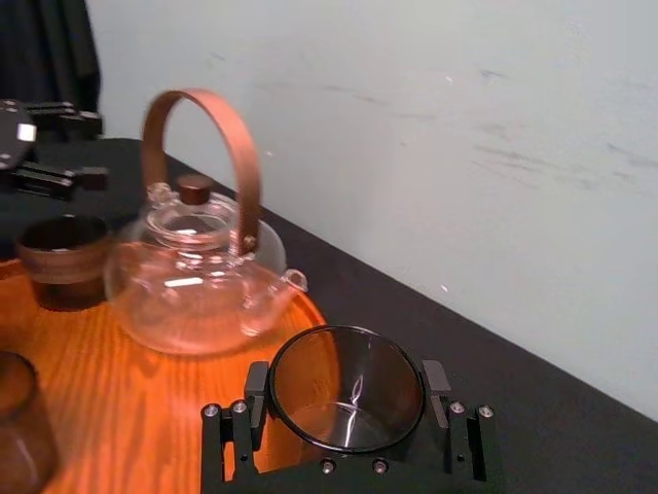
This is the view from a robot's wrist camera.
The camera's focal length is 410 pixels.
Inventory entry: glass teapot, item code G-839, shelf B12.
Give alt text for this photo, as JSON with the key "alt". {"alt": "A clear glass teapot with a curved brown handle on an orange wooden tray, with dark cups nearby and a black gripper holding a tinted glass."}
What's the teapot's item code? G-839
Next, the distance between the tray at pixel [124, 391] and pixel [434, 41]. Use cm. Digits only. 38.4
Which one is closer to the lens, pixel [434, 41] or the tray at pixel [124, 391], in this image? tray at pixel [124, 391]
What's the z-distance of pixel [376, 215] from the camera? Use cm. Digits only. 46.7
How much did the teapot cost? Can't tell from the photo.
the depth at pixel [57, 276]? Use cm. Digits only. 32.4
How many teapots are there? There is one teapot.
